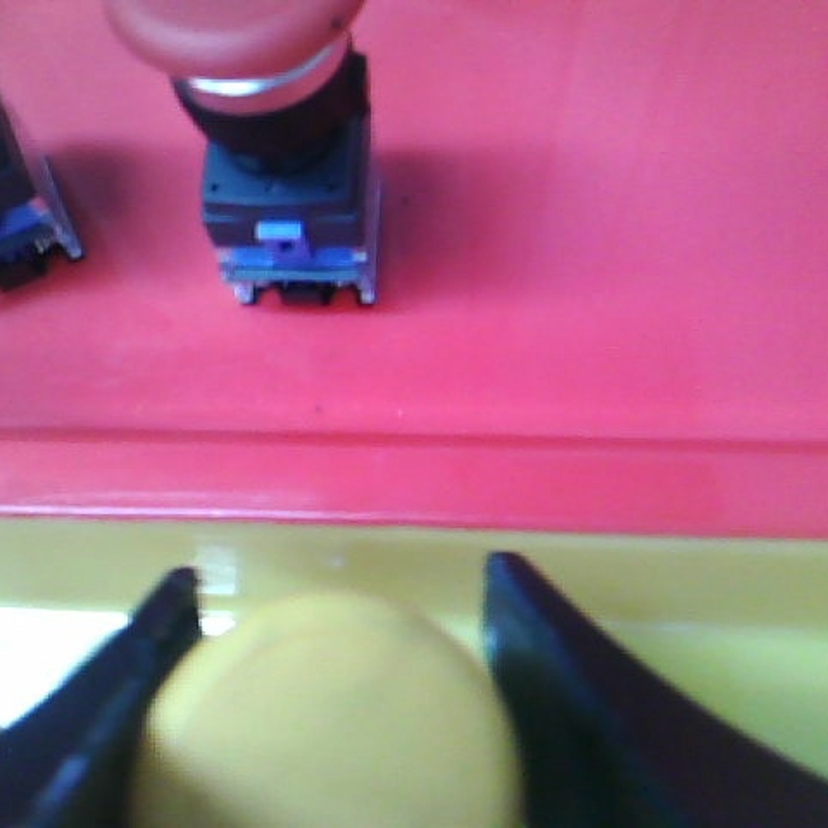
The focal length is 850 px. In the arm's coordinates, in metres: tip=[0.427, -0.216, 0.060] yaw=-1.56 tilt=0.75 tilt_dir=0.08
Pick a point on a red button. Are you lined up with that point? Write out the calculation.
Red button: at (195, 38)
Where the gripper would land if lowered vertically: (359, 627)
Gap right in the picture ≈ -0.018 m
Gap up in the picture ≈ 0.072 m
Picture right, in the arm's axes = (cos(yaw), sin(yaw)) = (cos(-1.56), sin(-1.56)) = (0.011, -1.000)
Picture up, in the arm's axes = (-sin(yaw), cos(yaw)) = (1.000, 0.011)
Move = gap right × picture right + gap up × picture up = -0.018 × (0.011, -1.000) + 0.072 × (1.000, 0.011) = (0.072, 0.019) m
Goal = tip + move = (0.427, -0.216) + (0.072, 0.019) = (0.499, -0.197) m
Length of the move = √(0.072² + 0.019²) = 0.074 m
Lined up (within 0.02 m)? 0.074 ≥ 0.02, so no
